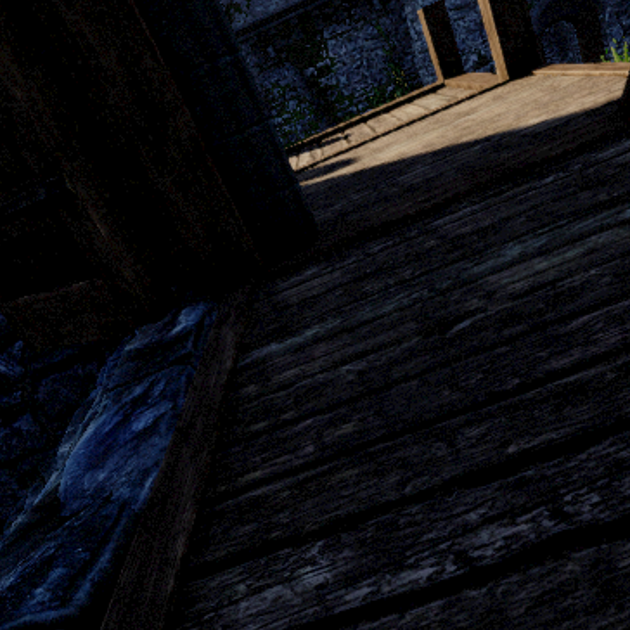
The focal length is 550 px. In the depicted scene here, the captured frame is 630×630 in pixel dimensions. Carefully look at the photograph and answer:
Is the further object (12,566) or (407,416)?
(12,566)

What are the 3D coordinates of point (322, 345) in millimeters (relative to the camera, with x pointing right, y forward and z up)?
(34, 2002, -108)

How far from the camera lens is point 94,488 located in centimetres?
188

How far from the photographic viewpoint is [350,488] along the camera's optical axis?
1.29 meters

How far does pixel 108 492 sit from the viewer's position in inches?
72.1

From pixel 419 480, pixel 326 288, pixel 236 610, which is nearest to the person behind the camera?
pixel 236 610

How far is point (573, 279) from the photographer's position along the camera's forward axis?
5.51ft

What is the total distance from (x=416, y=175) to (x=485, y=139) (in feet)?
1.90

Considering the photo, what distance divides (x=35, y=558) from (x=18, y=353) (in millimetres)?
2483

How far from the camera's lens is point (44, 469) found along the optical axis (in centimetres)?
359

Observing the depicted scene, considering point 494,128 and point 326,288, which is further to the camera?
point 494,128

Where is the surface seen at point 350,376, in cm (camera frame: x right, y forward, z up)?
(12, 173, -19)

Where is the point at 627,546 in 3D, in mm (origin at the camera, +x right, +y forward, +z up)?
(516, 895, -380)

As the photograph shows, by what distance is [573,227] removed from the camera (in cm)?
199

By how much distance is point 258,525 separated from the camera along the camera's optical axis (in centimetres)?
132

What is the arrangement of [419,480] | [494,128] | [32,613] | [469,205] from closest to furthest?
[419,480]
[32,613]
[469,205]
[494,128]

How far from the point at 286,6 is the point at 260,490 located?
2576 centimetres

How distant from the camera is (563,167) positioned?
2.60 m

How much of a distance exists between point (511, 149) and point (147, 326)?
2.31 m

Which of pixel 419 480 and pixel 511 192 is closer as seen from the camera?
pixel 419 480

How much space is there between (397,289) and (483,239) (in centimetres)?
43

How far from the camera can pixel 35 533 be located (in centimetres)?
178

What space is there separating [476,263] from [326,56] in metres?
25.2
